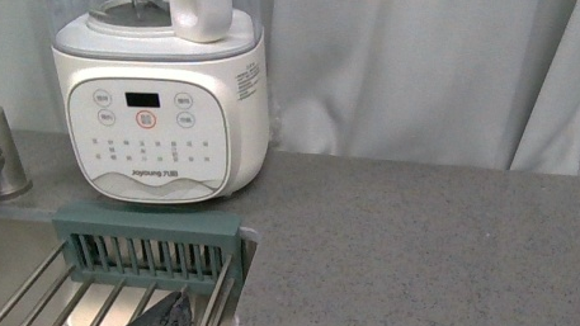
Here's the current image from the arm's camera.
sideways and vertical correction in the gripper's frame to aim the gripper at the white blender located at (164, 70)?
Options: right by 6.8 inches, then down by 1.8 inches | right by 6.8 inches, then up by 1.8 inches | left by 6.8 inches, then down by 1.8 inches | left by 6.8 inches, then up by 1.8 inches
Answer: left by 6.8 inches, then down by 1.8 inches
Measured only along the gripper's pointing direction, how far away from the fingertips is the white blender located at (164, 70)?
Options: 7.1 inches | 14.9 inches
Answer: 14.9 inches
